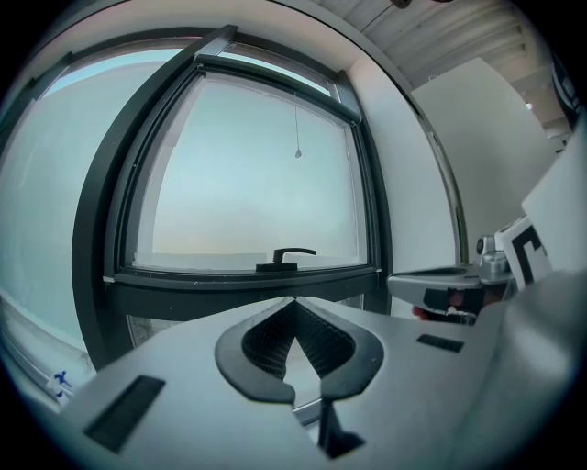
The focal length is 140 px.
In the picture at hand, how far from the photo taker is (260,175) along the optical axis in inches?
16.05

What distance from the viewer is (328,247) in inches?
19.38

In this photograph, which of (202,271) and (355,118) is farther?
(355,118)

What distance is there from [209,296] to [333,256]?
16.07 inches

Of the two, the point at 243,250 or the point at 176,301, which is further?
the point at 243,250

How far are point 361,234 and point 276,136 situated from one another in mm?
521

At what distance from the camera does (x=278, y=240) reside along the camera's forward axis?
40.7cm

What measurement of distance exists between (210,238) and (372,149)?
773 millimetres

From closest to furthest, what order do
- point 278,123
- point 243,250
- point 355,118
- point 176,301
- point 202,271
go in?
1. point 176,301
2. point 202,271
3. point 243,250
4. point 278,123
5. point 355,118

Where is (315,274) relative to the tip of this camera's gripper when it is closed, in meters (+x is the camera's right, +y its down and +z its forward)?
(0.055, 0.064, 0.274)

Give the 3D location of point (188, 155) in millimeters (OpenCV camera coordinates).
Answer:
(-303, -224, 312)

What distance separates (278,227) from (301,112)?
578 mm

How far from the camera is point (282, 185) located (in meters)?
0.440

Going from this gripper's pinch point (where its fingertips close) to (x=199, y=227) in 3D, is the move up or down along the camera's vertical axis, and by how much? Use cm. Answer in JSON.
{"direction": "up", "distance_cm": 6.8}

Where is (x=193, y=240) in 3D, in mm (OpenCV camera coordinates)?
(-251, 18, 305)

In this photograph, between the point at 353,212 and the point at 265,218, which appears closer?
the point at 265,218

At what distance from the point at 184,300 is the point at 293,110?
0.801 meters

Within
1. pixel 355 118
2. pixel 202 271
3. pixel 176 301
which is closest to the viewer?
pixel 176 301

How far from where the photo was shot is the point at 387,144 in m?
0.519

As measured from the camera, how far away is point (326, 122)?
61.0cm

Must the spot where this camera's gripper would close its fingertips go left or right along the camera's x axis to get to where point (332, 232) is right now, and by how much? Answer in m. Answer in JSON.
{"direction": "right", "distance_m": 0.138}

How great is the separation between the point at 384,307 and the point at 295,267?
17.28 inches

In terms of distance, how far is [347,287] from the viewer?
16.81 inches

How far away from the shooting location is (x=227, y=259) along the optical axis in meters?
0.335

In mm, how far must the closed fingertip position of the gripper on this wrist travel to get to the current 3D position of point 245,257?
282

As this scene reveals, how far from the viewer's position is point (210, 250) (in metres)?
0.320

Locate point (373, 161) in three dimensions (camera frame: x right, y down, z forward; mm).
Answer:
(376, -339, 556)
